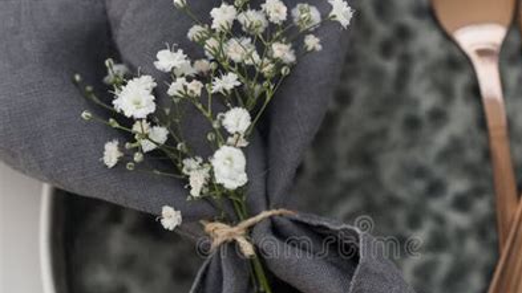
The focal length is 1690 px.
Prompt: Give the 3D distance separating the copper fork at (480, 43) and the gray ceramic plate at (450, 222). Measure in cm.
Response: 5.3 centimetres.

